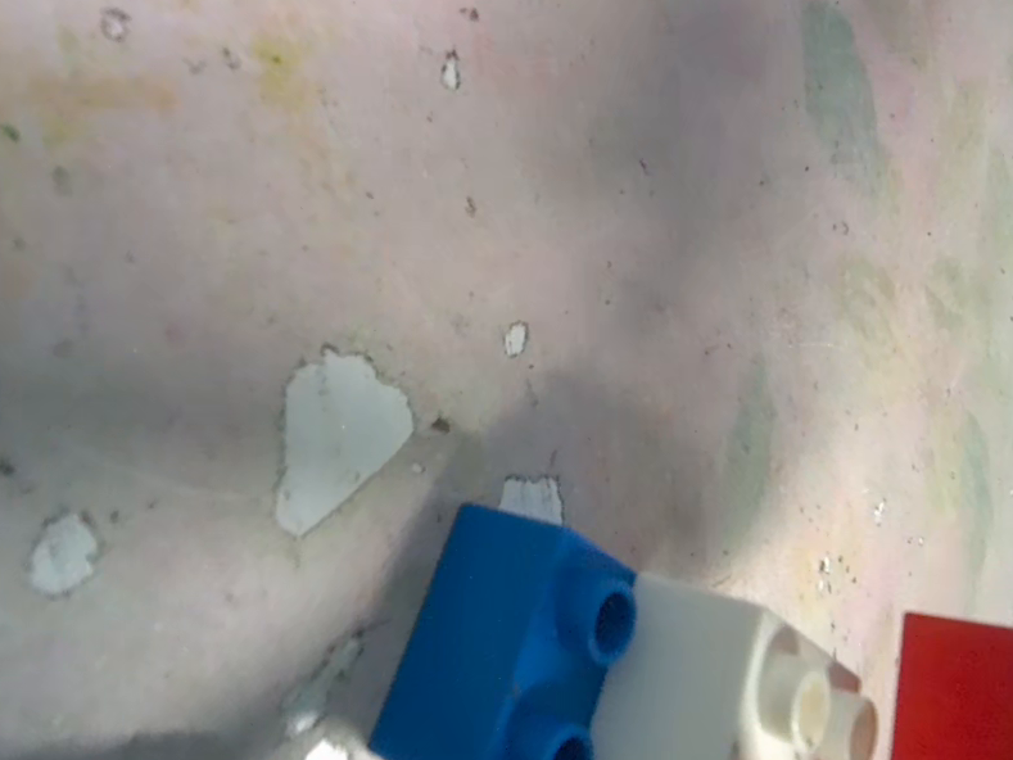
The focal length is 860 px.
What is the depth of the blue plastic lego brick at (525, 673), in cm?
10.0
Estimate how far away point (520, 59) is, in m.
0.116
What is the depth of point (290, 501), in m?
0.094
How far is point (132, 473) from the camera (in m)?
0.082
